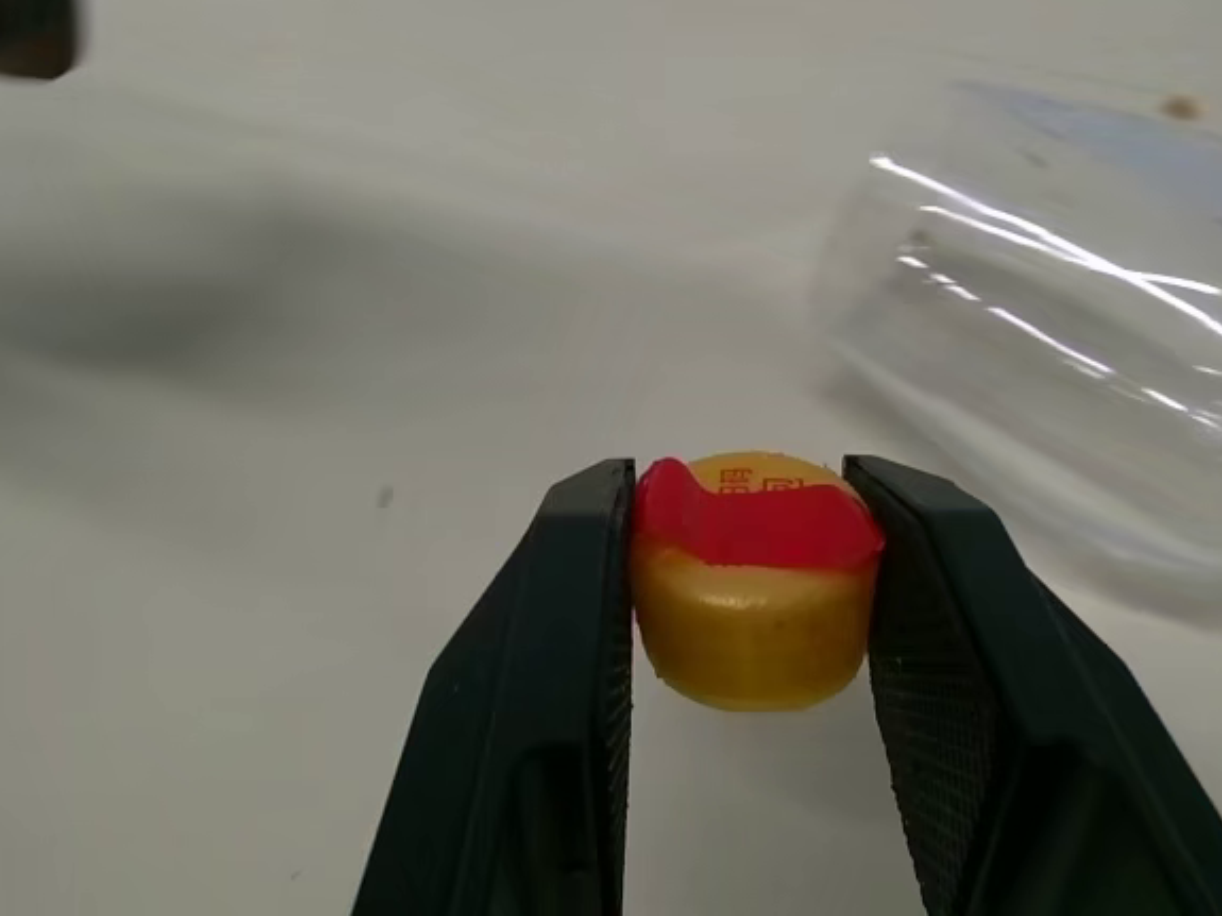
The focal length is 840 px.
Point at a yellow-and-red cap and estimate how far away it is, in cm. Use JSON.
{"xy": [751, 577], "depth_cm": 7.7}
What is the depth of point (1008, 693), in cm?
6.0
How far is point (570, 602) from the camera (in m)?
0.069
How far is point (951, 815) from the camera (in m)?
0.067
